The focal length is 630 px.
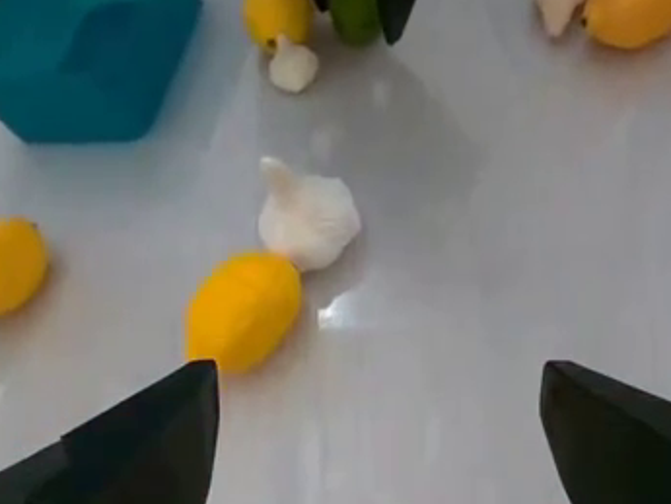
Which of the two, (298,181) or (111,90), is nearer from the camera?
(298,181)

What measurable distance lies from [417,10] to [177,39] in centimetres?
18.0

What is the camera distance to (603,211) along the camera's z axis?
0.347 meters

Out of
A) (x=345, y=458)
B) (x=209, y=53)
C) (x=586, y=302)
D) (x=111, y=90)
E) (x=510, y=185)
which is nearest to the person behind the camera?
(x=345, y=458)

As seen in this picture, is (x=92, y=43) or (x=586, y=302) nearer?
(x=586, y=302)

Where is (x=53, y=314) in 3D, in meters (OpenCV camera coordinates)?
(-0.168, 0.037, 0.371)

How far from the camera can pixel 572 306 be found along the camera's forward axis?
12.48 inches

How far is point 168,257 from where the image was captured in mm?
381

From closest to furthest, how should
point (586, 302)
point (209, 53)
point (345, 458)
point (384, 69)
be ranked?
point (345, 458)
point (586, 302)
point (384, 69)
point (209, 53)

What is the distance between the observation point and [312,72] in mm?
437

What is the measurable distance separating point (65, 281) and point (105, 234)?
0.039 metres

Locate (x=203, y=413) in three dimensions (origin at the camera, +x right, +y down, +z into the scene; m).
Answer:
(-0.020, 0.024, 0.094)

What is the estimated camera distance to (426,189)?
377 mm

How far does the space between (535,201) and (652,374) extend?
114 mm

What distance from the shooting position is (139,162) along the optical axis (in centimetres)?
43.3

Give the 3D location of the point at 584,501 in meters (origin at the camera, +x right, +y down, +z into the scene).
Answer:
(0.037, 0.037, 0.092)

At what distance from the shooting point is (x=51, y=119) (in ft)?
1.429

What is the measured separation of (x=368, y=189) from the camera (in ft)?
1.261

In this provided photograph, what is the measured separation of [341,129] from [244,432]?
8.20 inches

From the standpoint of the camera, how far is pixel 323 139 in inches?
16.36

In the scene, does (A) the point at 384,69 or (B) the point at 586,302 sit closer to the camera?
(B) the point at 586,302

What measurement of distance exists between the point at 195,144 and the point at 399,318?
7.78 inches

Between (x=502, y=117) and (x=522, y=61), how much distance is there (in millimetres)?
53
